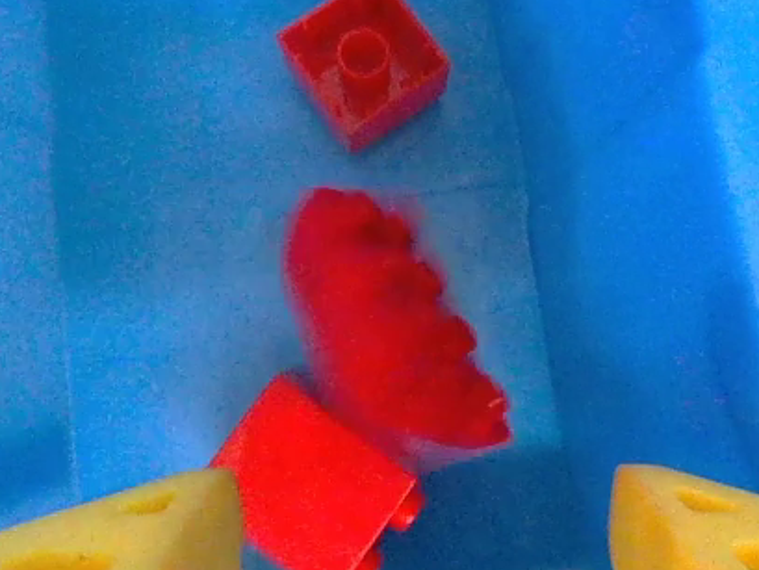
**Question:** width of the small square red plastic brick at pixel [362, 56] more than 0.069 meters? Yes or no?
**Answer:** No

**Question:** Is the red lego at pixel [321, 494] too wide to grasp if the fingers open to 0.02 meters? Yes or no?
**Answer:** Yes

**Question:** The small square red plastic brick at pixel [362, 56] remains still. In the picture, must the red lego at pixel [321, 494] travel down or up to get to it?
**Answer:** Up

